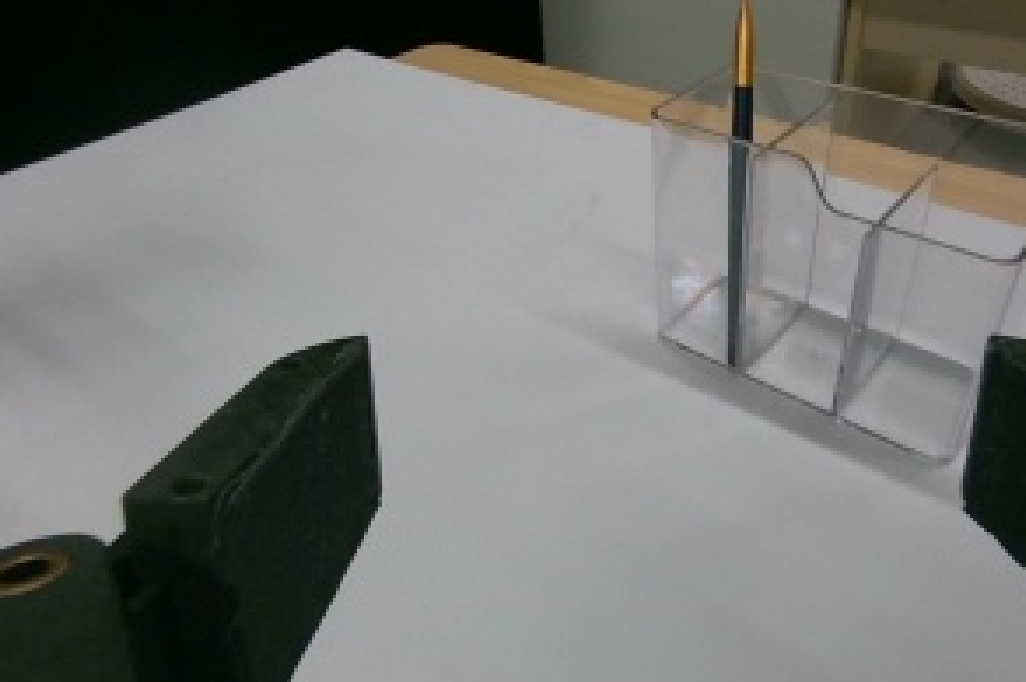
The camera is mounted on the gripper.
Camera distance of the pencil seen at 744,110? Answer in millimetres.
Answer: 279 mm
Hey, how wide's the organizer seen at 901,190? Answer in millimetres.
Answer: 124 mm
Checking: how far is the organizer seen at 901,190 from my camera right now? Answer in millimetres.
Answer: 274 mm
